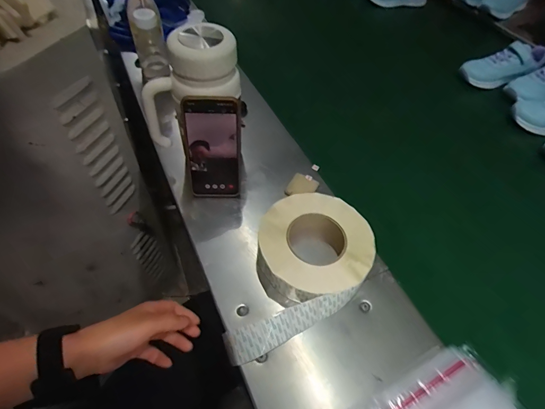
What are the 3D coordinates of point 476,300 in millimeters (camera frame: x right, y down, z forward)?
(459, 215, 753)

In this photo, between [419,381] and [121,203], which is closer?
[419,381]

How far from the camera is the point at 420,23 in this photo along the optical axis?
1058mm

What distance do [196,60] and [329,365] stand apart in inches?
15.61

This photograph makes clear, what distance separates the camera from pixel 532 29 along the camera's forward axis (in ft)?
3.406

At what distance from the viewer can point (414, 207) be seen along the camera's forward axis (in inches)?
31.11

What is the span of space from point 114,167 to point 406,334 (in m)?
0.582

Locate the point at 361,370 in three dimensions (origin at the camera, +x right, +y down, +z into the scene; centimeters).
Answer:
(10.7, 20.0, 40.2)

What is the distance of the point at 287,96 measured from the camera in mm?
1221

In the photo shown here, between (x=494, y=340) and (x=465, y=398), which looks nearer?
(x=465, y=398)

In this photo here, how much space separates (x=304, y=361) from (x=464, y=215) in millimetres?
584

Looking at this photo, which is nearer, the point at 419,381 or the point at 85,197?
the point at 419,381

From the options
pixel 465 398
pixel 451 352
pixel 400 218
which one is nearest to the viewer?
pixel 465 398

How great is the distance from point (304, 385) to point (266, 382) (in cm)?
4.2

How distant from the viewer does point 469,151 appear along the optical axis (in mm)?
754

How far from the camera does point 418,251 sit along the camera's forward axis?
79.6cm

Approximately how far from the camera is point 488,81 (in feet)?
2.526

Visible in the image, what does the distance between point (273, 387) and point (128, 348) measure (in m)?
0.168

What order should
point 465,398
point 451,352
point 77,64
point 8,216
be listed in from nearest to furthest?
point 465,398 < point 451,352 < point 77,64 < point 8,216

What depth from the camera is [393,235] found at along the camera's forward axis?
2.605ft

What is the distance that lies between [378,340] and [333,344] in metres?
0.060

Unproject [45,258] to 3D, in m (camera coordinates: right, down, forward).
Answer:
(-0.488, 0.116, 0.699)

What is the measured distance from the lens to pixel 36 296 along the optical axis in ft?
2.550
